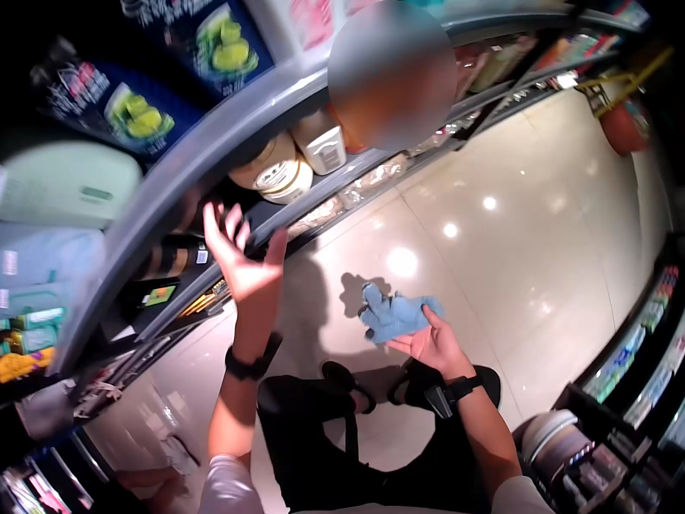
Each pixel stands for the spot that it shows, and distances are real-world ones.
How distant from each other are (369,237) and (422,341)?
1.445 metres

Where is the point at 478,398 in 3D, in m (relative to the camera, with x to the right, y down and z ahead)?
(0.244, 0.247, 0.373)

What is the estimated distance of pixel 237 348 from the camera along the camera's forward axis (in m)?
0.313

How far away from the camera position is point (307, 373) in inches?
38.99

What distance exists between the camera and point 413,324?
0.488m

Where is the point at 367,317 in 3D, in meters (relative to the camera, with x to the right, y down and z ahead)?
(0.058, 0.136, 0.585)

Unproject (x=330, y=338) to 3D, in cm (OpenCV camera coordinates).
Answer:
(-4.5, 31.2, 98.3)

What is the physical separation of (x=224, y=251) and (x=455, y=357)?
42.9 cm

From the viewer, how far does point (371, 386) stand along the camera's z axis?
972 mm

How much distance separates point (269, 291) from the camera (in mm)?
302

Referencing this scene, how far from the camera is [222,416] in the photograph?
0.295m

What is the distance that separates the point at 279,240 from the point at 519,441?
1392 mm

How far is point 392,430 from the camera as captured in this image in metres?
0.877

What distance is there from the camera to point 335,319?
977mm

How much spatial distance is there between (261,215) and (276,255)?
0.224 m

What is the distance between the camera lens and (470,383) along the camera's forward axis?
395 mm

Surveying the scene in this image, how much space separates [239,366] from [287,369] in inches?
29.92
